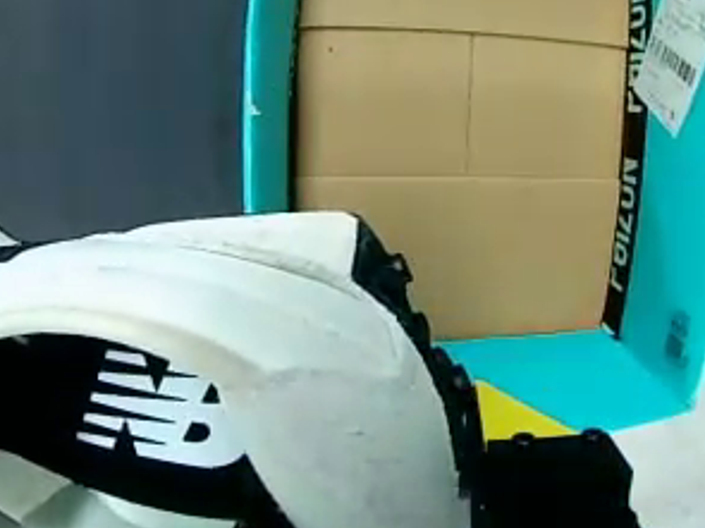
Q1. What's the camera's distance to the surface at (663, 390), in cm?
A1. 30.9 cm

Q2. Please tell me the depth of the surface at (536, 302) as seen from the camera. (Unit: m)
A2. 0.415 m

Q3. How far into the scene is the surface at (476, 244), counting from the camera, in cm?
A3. 39.9 cm

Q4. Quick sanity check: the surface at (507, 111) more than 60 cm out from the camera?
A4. no

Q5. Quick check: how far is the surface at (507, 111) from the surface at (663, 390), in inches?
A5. 9.8 in

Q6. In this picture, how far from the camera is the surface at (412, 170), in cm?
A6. 37.9 cm

